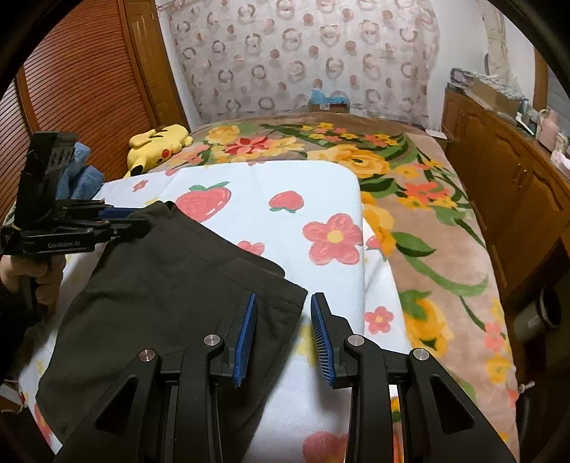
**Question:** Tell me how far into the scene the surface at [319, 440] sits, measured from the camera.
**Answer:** 82 millimetres

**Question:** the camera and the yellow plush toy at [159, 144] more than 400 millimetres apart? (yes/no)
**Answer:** yes

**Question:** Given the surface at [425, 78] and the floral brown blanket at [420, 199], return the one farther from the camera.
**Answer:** the surface at [425, 78]

